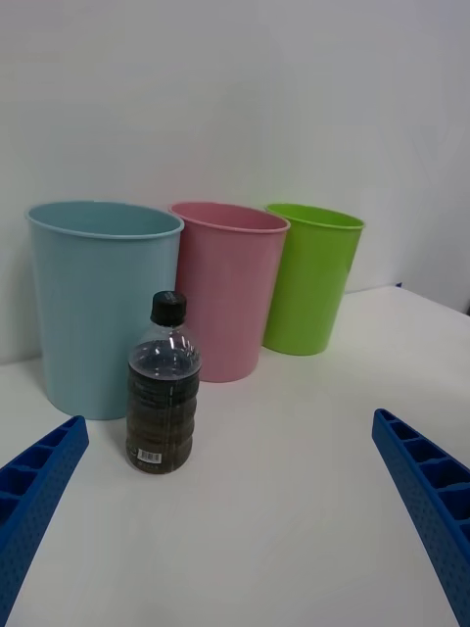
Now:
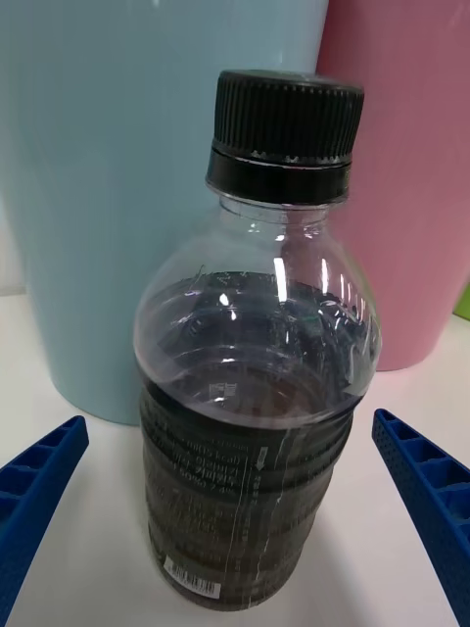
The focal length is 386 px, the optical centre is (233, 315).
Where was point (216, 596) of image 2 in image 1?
[160, 461]
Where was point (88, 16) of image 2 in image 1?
[102, 264]
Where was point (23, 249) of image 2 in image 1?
[55, 336]
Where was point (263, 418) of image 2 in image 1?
[170, 377]
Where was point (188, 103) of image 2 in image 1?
[134, 283]
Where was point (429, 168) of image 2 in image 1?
[230, 285]
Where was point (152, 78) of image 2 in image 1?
[122, 278]
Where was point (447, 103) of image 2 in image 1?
[231, 263]
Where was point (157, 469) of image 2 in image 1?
[137, 406]
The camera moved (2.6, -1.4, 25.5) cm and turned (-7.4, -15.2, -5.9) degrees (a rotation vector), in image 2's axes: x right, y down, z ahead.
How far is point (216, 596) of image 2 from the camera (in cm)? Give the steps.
In image 1: (160, 461)
Lens distortion: small
Without the rotation = (160, 461) rotated by (7.4, 15.2, 5.9) degrees = (253, 402)
Disparity in y = 402 - 596 = -194 px
Pixels from centre = 402 - 315 = 87 px
Depth = (focal length * move down - pixels from centre * move ahead) / disparity = (386 * (-1.4) - 87 * 25.5) / (-194) = (-540.4 - 2218.5) / (-194) = -2758.9 / (-194) = 14.2 cm
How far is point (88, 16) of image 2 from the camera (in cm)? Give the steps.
In image 1: (102, 264)
Lens distortion: small
Without the rotation = (102, 264) rotated by (7.4, 15.2, 5.9) degrees = (215, 208)
Disparity in y = 208 - 16 = 192 px
Pixels from centre = 208 - 315 = -107 px
Depth = (focal length * move down - pixels from centre * move ahead) / disparity = (386 * (-1.4) - (-107) * 25.5) / 192 = (-540.4 - (-2728.5)) / 192 = 2188.1 / 192 = 11.4 cm
